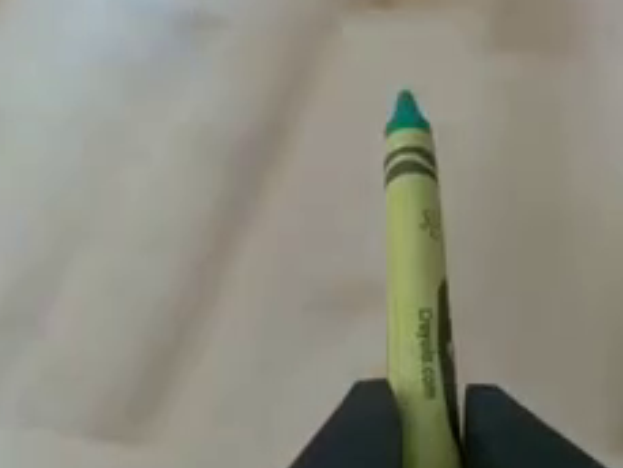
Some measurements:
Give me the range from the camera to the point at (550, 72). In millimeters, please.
233 millimetres

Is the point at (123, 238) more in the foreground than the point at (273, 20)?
yes

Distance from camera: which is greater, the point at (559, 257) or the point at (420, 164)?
the point at (559, 257)

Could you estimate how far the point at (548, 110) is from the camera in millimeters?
222 millimetres

